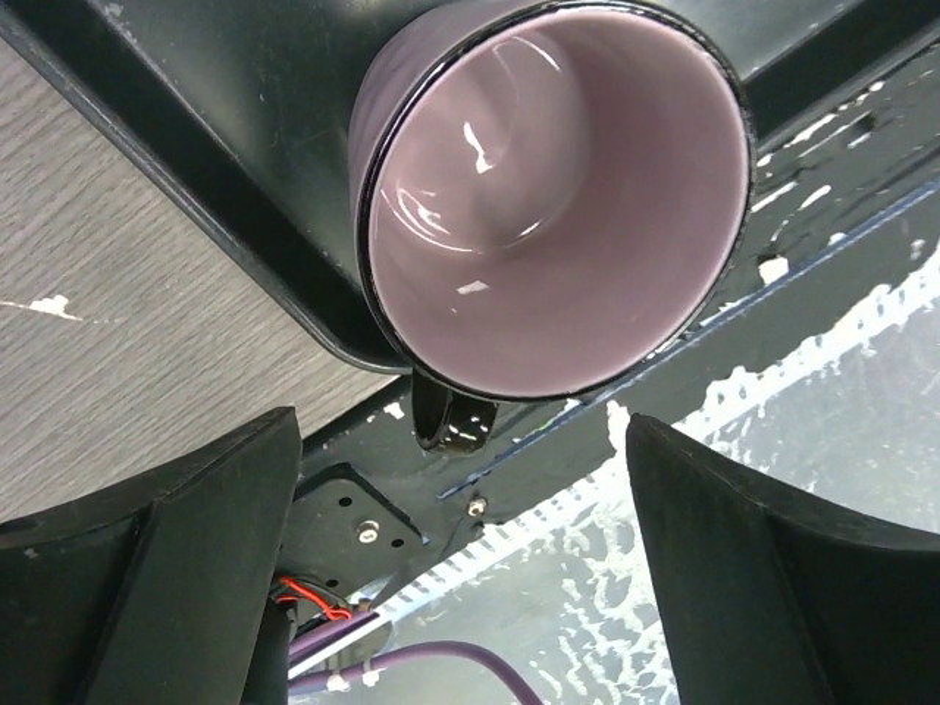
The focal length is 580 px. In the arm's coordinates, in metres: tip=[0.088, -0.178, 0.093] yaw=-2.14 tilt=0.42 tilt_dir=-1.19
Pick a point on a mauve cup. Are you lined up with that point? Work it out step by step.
Mauve cup: pixel (550, 153)
Where the gripper would land: (450, 392)
Error right in the image ≈ 0.047 m
Error up in the image ≈ 0.050 m
Image right, in the arm's axes = (cos(yaw), sin(yaw)) = (cos(-2.14), sin(-2.14)) = (-0.539, -0.842)
Image up, in the arm's axes = (-sin(yaw), cos(yaw)) = (0.842, -0.539)
Move = error right × image right + error up × image up = 0.047 × (-0.539, -0.842) + 0.050 × (0.842, -0.539) = (0.017, -0.067) m
New position = tip + move = (0.088, -0.178) + (0.017, -0.067) = (0.105, -0.245) m
Distance to move = √(0.017² + (-0.067)²) = 0.069 m
Lined up (within 0.02 m)? 0.069 ≥ 0.02, so no
